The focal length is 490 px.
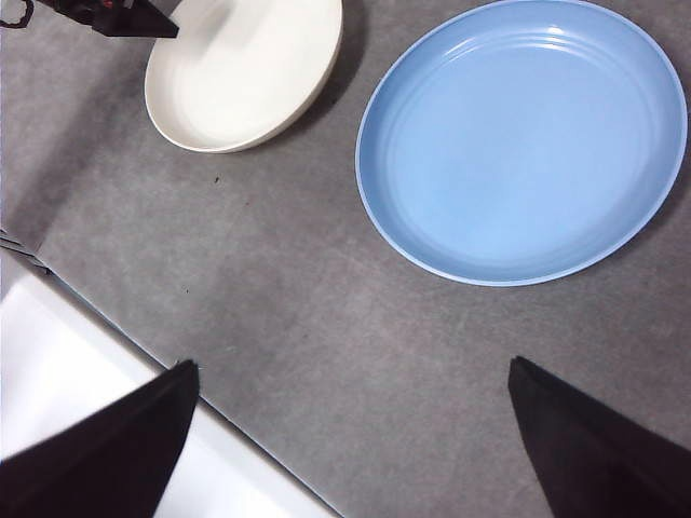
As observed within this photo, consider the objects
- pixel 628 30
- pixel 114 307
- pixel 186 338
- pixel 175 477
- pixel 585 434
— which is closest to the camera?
pixel 585 434

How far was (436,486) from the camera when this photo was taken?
29.1 cm

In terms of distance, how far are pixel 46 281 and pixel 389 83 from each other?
374 millimetres

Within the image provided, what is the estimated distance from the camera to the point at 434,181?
0.344 m

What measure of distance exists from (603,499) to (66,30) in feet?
2.292

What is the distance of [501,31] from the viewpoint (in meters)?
0.356

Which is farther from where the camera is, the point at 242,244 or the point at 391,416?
the point at 242,244

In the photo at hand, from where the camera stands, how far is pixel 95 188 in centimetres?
48.0

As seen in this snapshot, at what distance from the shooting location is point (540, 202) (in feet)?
1.032

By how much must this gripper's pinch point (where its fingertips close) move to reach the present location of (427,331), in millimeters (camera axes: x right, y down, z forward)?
(47, 19, 196)

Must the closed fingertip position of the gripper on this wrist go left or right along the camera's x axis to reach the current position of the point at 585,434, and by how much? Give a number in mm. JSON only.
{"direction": "right", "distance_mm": 41}

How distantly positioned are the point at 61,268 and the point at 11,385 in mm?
114

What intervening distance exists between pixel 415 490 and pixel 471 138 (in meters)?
0.234

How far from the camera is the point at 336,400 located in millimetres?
329

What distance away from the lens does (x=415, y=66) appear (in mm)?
359

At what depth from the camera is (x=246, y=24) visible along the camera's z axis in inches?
18.07

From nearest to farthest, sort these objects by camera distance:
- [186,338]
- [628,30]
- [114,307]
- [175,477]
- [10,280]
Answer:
[628,30] → [175,477] → [186,338] → [114,307] → [10,280]

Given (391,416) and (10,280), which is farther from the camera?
(10,280)

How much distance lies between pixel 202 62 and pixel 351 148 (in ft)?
0.643

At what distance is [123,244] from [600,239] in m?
0.388

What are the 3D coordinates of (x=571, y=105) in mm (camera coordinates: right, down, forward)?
(144, -101, 324)

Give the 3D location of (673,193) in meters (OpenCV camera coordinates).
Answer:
(0.188, -0.038, 0.288)

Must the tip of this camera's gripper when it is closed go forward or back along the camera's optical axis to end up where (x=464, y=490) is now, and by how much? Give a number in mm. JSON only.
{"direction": "forward", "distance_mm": 162}

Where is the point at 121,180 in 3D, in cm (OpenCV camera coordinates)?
(-22.3, -7.4, 46.9)

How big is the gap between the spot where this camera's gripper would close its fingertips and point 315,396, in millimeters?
224

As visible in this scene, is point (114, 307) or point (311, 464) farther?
point (114, 307)

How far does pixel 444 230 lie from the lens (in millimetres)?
332
